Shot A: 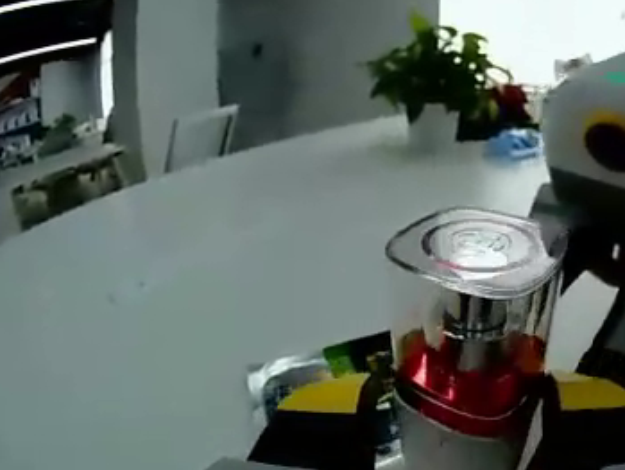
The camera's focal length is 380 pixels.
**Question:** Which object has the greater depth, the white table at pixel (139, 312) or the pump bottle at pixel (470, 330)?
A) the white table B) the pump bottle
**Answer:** A

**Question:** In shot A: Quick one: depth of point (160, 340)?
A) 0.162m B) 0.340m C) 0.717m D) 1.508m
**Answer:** B

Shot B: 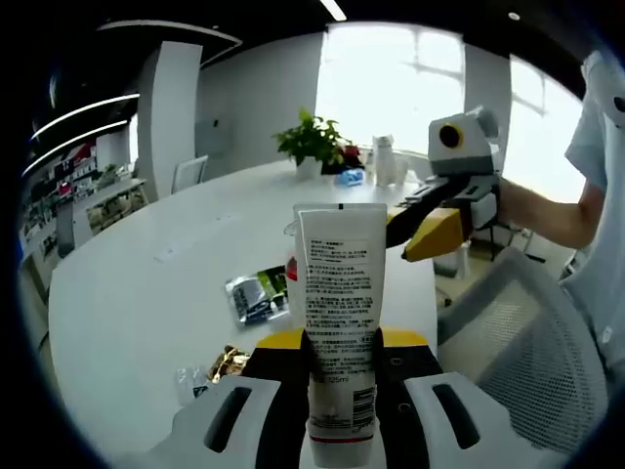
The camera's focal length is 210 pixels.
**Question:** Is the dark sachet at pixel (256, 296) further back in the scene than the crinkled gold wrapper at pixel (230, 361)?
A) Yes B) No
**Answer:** A

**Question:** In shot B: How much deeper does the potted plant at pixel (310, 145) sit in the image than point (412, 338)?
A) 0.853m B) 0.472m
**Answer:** A

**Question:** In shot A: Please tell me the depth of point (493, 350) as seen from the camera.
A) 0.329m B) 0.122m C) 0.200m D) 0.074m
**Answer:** D

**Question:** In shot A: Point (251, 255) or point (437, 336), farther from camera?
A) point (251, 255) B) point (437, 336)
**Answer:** A

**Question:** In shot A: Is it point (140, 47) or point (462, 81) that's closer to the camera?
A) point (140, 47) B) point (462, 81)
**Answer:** B

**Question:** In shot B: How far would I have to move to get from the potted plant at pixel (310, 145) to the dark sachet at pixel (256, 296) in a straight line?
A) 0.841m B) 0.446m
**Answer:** A

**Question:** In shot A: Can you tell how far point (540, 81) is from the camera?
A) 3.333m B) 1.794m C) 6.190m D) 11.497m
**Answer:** B

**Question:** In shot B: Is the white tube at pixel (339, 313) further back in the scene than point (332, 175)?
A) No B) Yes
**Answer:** A

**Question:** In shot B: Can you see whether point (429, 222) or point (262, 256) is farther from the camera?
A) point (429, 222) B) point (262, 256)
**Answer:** B

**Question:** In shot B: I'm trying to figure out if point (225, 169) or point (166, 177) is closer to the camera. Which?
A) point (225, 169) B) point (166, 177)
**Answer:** B

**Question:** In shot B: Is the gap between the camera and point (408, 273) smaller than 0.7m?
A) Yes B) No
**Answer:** A

